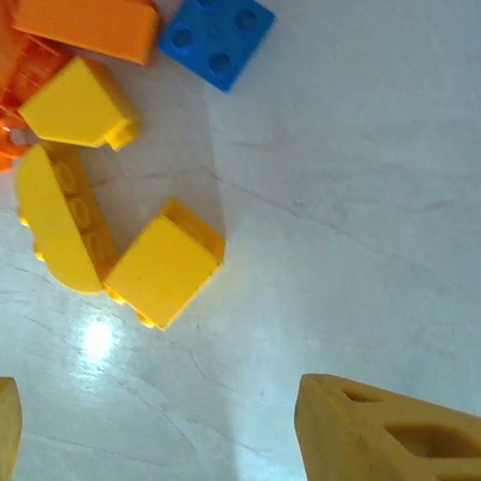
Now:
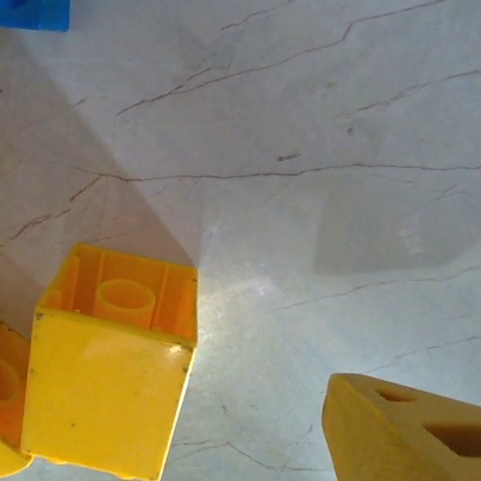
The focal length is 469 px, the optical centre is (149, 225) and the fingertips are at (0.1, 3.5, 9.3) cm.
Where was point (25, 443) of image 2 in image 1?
[108, 279]
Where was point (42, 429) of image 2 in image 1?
[122, 274]
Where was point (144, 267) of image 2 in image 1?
[201, 225]
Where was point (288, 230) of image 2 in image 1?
[281, 242]
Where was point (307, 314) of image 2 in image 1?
[269, 292]
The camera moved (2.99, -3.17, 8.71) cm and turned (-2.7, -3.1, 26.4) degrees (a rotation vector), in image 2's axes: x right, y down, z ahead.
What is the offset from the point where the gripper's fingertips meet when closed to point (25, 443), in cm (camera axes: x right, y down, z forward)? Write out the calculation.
In image 1: (108, 279)
Lens distortion: small
Corrected for the turn = (108, 279) rotated by (2.7, 3.1, -26.4) degrees = (156, 264)
Disparity in y = 264 - 443 = -179 px
Pixels from centre = 264 - 225 = 39 px
Depth = (focal length · move down - pixels from centre · move ahead) / disparity = (469 · (-3.17) - 39 · 8.71) / (-179) = (-1486.73 - 339.69) / (-179) = -1826.42 / (-179) = 10.2 cm
Right of the camera = (x - centre x) · depth / focal length = (25 - 149) · 10.2 / 469 = -2.7 cm
Down from the camera = (y - centre y) · depth / focal length = (443 - 225) · 10.2 / 469 = 4.7 cm
From the fingertips = (right, down, depth) - fingertips = (-2.7, 4.7, 10.2) - (0.1, 3.5, 9.3) = (-2.8, 1.2, 0.9) cm
Between the fingers? maybe
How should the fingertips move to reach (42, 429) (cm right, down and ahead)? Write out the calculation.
In image 1: (122, 274)
Lens distortion: small
Corrected for the turn = (122, 274) rotated by (2.7, 3.1, -26.4) degrees = (166, 254)
Disparity in y = 254 - 429 = -175 px
Pixels from centre = 254 - 225 = 29 px
Depth = (focal length · move down - pixels from centre · move ahead) / disparity = (469 · (-3.17) - 29 · 8.71) / (-175) = (-1486.73 - 252.59) / (-175) = -1739.32 / (-175) = 9.9 cm
Right of the camera = (x - centre x) · depth / focal length = (42 - 149) · 9.9 / 469 = -2.3 cm
Down from the camera = (y - centre y) · depth / focal length = (429 - 225) · 9.9 / 469 = 4.3 cm
From the fingertips = (right, down, depth) - fingertips = (-2.3, 4.3, 9.9) - (0.1, 3.5, 9.3) = (-2.4, 0.8, 0.6) cm
Between the fingers? maybe
